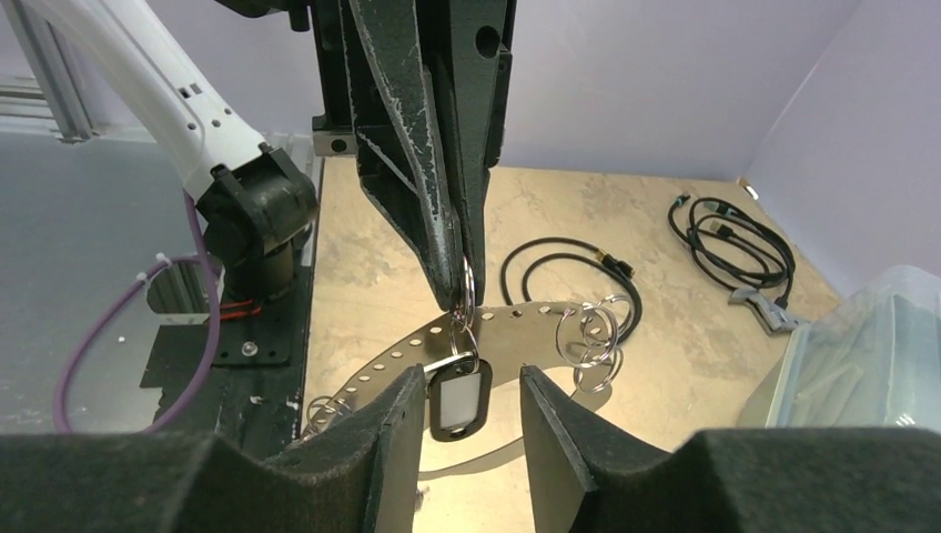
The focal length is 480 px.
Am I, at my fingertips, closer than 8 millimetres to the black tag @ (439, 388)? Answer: No.
